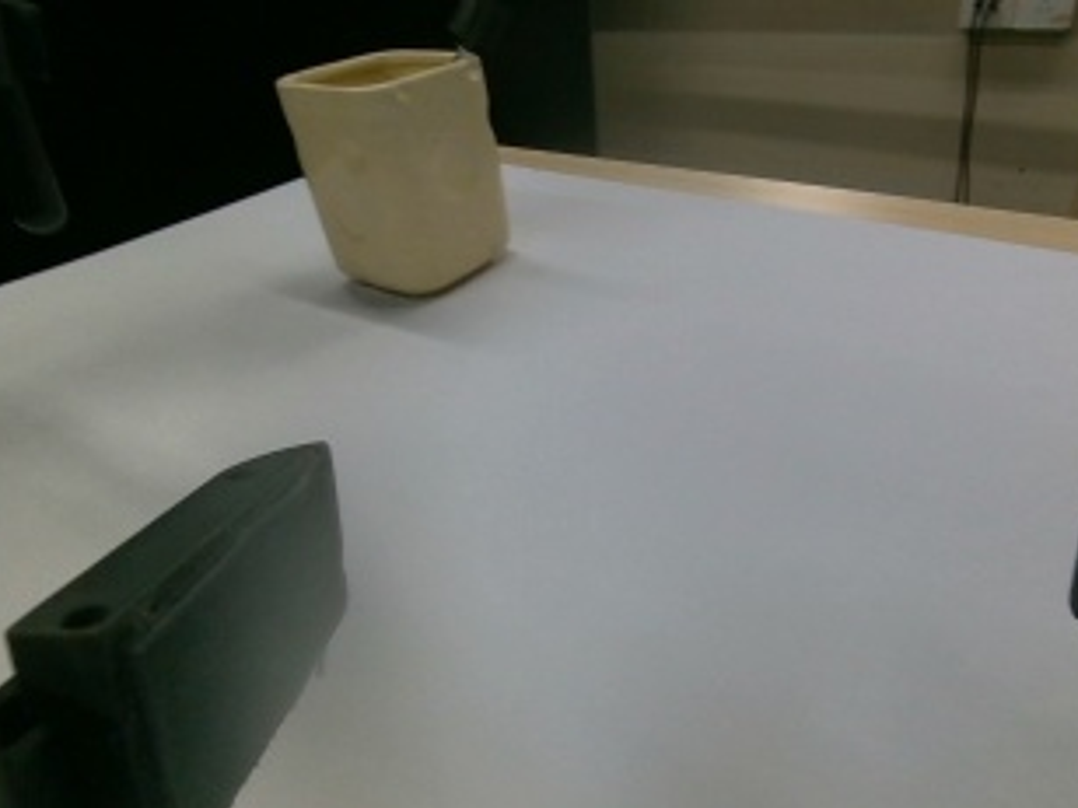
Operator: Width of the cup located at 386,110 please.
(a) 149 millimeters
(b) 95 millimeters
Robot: b
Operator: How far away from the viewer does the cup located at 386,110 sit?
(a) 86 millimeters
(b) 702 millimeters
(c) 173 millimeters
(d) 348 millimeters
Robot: d
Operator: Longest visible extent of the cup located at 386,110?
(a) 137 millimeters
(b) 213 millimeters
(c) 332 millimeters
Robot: a
